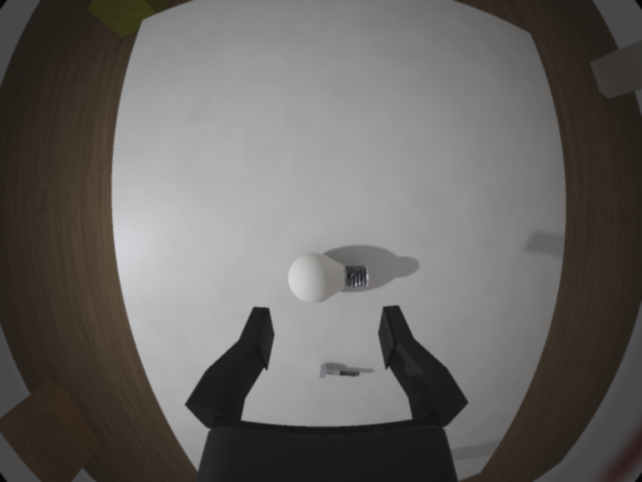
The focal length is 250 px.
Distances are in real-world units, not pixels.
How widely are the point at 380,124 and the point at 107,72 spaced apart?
172.4 cm

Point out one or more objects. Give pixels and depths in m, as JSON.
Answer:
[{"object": "bolt", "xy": [335, 372], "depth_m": 0.299}, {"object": "bulb", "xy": [323, 277], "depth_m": 0.241}]

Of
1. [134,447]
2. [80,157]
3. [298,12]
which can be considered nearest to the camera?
[298,12]

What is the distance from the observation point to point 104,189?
0.93 m

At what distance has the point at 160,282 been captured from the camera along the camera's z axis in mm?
293

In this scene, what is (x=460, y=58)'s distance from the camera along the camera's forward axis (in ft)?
0.85

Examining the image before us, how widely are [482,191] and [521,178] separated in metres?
0.09

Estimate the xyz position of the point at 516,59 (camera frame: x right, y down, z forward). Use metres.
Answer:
(0.352, -0.327, 0.254)

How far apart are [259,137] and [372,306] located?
252mm

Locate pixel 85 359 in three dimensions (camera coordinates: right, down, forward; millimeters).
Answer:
(-1744, 874, 1062)

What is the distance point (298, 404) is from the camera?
32.0 centimetres

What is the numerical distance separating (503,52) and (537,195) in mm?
259

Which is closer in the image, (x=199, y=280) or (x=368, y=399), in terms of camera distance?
(x=199, y=280)

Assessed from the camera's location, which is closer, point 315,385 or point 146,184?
point 146,184

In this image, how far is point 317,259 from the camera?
0.25 m

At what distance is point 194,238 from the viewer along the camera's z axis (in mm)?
286

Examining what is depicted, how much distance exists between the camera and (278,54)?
258 mm

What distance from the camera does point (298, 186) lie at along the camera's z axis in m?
0.28
